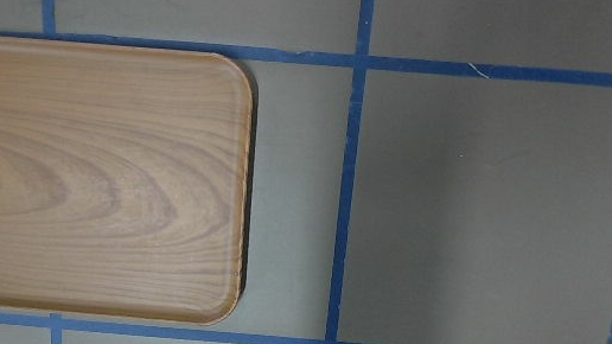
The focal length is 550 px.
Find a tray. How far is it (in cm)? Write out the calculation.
Pixel: (71, 174)
Opposite edges: (58, 311), (78, 43)
Apparent size = √((78 − 58)² + (311 − 43)²) = 269 px
Actual size ≈ 22.7 cm
Depth = focal length × actual size ÷ apparent size = 550 × 22.7 ÷ 269 = 46.4 cm
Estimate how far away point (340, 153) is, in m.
0.444
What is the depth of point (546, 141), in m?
0.437
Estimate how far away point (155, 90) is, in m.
0.436
